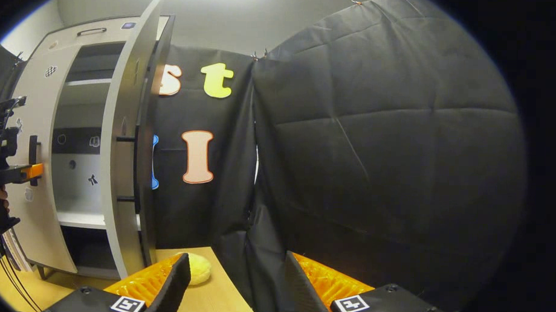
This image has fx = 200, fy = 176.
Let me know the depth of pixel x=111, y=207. 17.0 cm
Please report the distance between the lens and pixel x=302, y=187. 71.5 cm
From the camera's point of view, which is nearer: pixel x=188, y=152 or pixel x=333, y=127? pixel x=333, y=127
